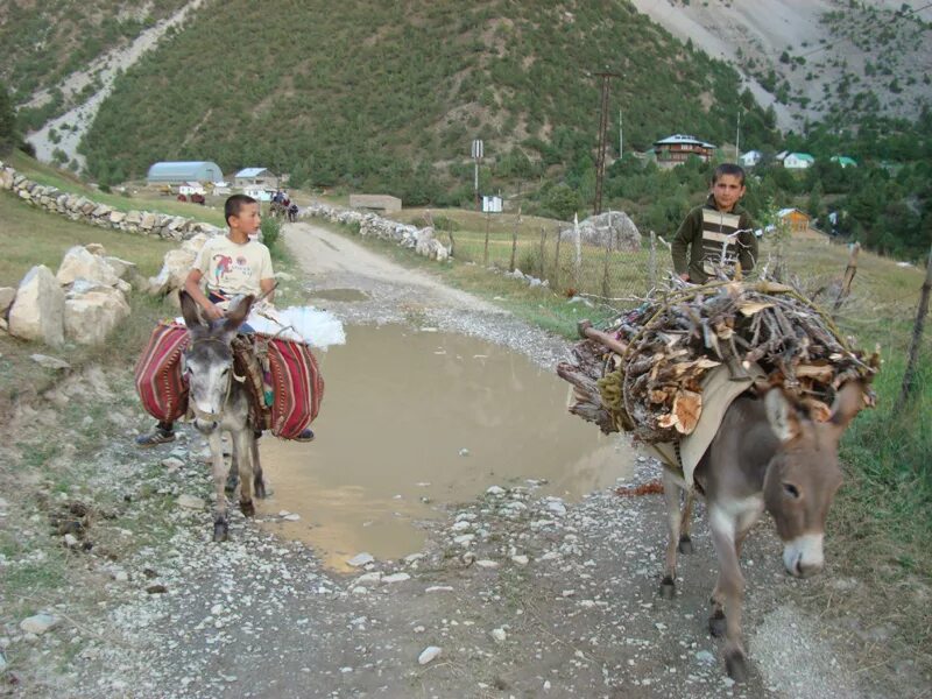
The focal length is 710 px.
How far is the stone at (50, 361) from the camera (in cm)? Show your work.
Opposite edges: (29, 356), (70, 367)
Real size ≈ 39.8 cm
Apparent size = √((70 - 29)² + (367 - 356)²) = 42 px
Depth = focal length · real size / apparent size = 710 · 39.8 / 42 = 672.8 cm
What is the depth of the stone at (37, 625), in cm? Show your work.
Opposite edges: (21, 630), (58, 618)
Real size ≈ 20.0 cm
Apparent size = √((58 - 21)² + (630 - 618)²) = 39 px
Depth = focal length · real size / apparent size = 710 · 20.0 / 39 = 364.1 cm
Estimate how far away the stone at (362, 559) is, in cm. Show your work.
Opposite edges: (349, 565), (372, 555)
Real size ≈ 16.6 cm
Apparent size = √((372 - 349)² + (565 - 555)²) = 25 px
Depth = focal length · real size / apparent size = 710 · 16.6 / 25 = 471.4 cm
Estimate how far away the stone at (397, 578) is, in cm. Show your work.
Opposite edges: (381, 580), (410, 576)
Real size ≈ 18.1 cm
Apparent size = √((410 - 381)² + (580 - 576)²) = 29 px
Depth = focal length · real size / apparent size = 710 · 18.1 / 29 = 443.1 cm
